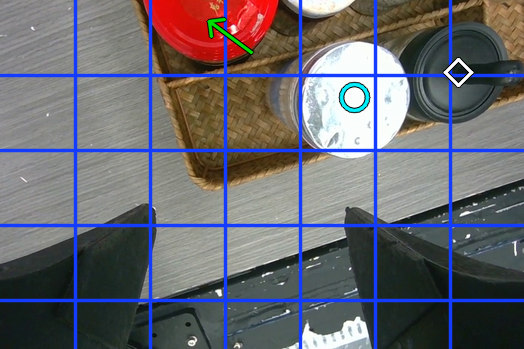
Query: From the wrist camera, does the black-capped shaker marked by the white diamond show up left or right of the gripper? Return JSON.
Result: {"value": "right"}
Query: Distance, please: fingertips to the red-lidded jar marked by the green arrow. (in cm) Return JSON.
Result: {"value_cm": 9}
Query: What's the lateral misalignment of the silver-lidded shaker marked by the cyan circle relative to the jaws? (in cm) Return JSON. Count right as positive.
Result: {"right_cm": 5}
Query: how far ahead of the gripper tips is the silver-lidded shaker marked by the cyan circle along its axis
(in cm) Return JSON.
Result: {"value_cm": 4}
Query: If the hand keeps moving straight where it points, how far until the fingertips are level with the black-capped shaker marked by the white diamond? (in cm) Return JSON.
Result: {"value_cm": 9}
